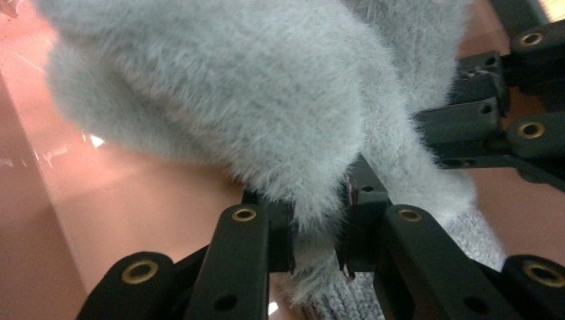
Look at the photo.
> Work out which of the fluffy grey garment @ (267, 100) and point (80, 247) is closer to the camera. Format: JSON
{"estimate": "fluffy grey garment @ (267, 100)"}
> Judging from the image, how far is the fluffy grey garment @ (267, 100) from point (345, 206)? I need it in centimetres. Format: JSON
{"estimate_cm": 3.8}
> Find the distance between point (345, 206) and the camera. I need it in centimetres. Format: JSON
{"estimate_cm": 8.5}
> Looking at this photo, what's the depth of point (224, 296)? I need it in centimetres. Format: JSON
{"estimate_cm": 4.8}
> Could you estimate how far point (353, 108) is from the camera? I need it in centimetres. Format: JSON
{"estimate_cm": 9.3}
